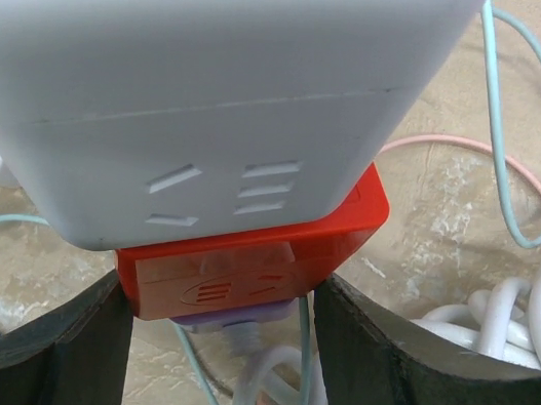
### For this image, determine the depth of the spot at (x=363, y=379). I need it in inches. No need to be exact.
4 inches.

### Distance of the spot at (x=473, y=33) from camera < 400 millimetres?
Yes.

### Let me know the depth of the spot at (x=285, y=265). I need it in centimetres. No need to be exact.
11 centimetres.

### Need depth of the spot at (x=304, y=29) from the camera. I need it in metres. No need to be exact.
0.05 metres.

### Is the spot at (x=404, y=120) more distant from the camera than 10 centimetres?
Yes.

